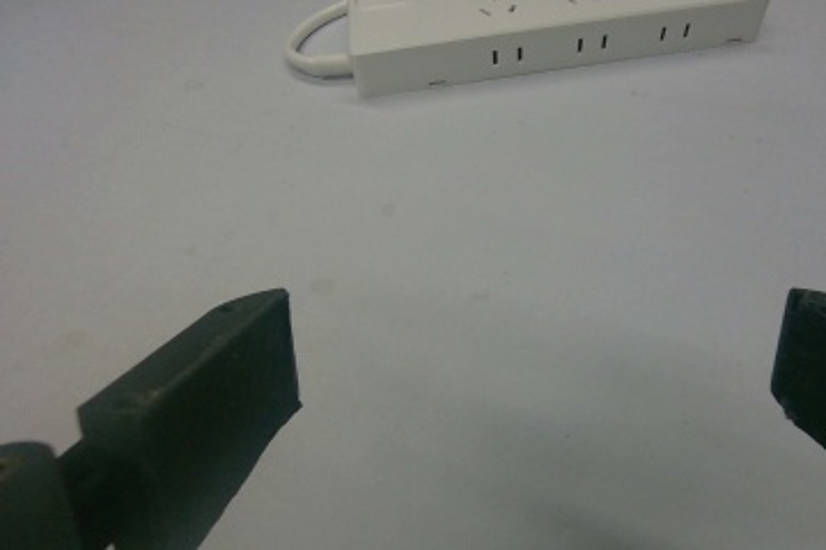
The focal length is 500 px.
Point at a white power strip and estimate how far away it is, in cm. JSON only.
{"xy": [427, 42], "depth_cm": 24.0}
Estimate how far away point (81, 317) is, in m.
0.18
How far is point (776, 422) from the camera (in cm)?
14.6
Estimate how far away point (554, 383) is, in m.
0.16
